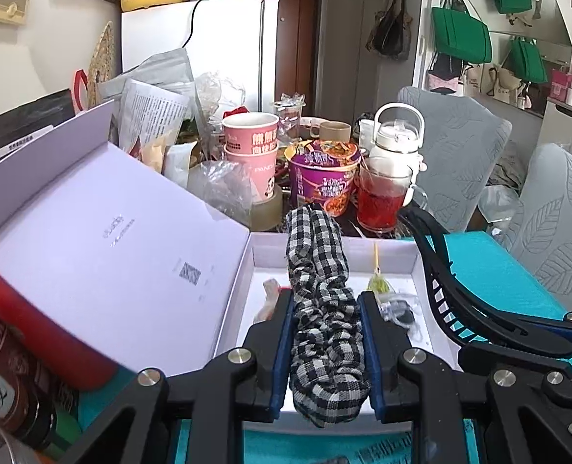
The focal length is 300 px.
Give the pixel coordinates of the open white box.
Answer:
[246,281]

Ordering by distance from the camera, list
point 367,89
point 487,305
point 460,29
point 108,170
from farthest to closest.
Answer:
1. point 367,89
2. point 460,29
3. point 108,170
4. point 487,305

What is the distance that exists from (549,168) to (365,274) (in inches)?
16.91

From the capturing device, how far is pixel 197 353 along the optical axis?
22.4cm

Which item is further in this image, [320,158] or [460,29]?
[460,29]

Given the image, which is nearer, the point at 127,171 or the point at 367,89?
the point at 127,171

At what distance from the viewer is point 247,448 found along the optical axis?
212 millimetres

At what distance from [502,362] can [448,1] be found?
84.49 inches

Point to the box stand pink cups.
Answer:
(251,143)

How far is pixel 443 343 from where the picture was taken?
263mm

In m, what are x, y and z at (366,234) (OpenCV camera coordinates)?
(0.134, 0.004, 0.489)

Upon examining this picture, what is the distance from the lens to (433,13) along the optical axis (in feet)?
4.283

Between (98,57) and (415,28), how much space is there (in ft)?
6.156

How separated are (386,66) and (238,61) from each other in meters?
1.708

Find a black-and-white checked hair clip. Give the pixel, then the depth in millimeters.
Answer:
(322, 281), 113 millimeters

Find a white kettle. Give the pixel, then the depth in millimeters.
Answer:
(396, 139), 474 millimeters

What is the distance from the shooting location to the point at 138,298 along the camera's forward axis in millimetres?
225

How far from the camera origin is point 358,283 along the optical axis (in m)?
0.374

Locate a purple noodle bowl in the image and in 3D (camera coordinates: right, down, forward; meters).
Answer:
(325, 178), at (0.062, -0.086, 0.472)

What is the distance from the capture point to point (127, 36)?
27.20 inches

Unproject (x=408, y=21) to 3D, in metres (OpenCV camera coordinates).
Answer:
(0.801, -1.464, 1.580)

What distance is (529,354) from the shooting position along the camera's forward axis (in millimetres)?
83
